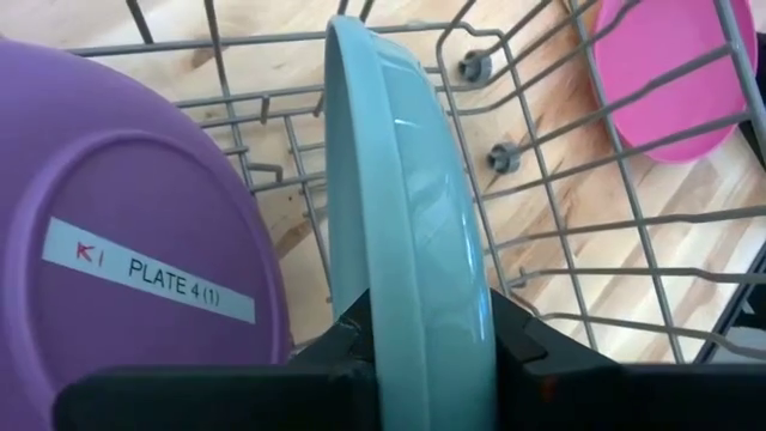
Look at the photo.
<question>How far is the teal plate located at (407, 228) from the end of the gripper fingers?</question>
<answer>4.9 centimeters</answer>
